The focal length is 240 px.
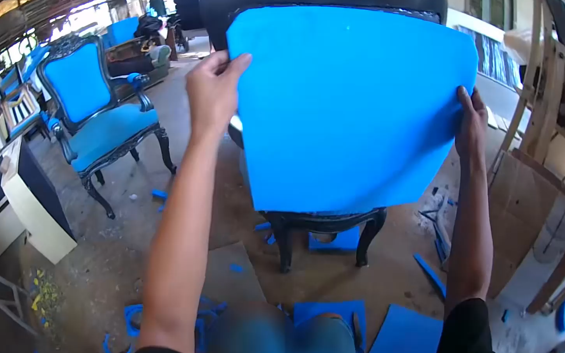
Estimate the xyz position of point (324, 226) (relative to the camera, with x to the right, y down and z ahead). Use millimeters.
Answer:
(135, 158, 740)

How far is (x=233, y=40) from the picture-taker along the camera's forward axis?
277 millimetres

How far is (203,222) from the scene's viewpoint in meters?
0.28

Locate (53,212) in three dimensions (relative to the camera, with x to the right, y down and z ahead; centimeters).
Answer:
(-155.8, 26.3, 106.6)

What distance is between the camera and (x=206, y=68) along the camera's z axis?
0.27 m

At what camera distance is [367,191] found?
0.50 metres

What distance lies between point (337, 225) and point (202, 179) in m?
0.56

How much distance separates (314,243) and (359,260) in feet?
0.74

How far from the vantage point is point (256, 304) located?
0.85m

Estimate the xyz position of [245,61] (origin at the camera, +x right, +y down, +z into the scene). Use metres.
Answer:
(-0.045, -0.153, 0.289)

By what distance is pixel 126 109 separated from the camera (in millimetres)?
1309

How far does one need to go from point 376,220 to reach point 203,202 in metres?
0.65

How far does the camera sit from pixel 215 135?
0.27 meters

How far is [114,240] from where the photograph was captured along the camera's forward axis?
1063 millimetres

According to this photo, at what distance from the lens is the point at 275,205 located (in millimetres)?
525

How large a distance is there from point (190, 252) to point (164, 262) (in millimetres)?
35
